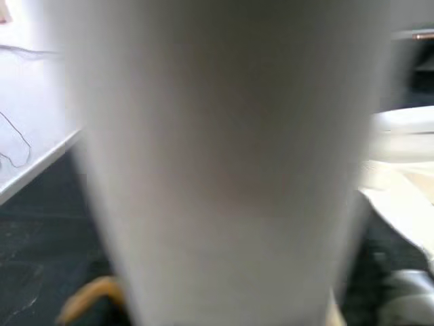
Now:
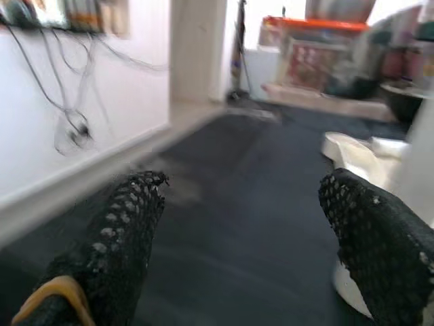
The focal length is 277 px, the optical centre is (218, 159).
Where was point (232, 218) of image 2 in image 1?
out of view
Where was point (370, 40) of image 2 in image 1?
out of view
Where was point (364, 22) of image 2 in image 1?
out of view
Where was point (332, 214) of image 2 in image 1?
on the gripper
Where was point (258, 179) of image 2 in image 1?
hidden
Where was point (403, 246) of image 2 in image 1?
on the gripper
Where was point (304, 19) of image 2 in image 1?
out of view
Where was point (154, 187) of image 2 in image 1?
on the gripper
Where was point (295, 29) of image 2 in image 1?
out of view
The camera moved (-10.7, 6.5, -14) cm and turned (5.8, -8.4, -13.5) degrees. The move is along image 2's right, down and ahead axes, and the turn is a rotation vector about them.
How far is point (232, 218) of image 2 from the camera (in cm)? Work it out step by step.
In image 1: out of view, so can't triangulate
Depth ~ 29.4 cm
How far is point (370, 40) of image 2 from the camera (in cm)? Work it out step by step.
In image 1: out of view, so can't triangulate
Depth ~ 97.6 cm
